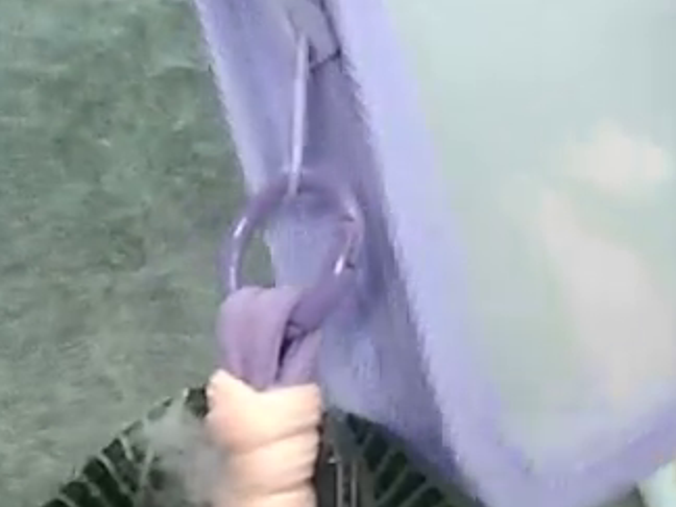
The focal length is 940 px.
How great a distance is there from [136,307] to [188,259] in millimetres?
20

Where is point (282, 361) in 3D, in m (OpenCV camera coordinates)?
(-0.007, 0.015, 0.126)

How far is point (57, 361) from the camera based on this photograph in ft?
0.870

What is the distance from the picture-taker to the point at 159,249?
272 millimetres

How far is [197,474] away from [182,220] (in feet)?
0.541

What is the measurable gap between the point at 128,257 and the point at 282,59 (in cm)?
13.2

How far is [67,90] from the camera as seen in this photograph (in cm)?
26.7

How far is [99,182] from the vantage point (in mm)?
269

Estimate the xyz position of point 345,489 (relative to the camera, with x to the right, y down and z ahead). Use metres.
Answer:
(0.001, 0.029, 0.117)

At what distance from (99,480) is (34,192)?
170 millimetres

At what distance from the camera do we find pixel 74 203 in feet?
0.875

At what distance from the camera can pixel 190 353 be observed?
0.899 ft

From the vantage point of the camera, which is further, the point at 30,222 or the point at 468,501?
the point at 30,222

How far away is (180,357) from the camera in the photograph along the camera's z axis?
273 millimetres

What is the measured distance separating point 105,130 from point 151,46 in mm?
28

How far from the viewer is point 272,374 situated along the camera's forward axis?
124 millimetres

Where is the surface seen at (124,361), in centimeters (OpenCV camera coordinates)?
(-6.2, 3.1, 26.9)

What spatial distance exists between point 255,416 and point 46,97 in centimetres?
17.5

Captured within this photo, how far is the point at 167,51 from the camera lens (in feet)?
0.898

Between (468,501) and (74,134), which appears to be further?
(74,134)
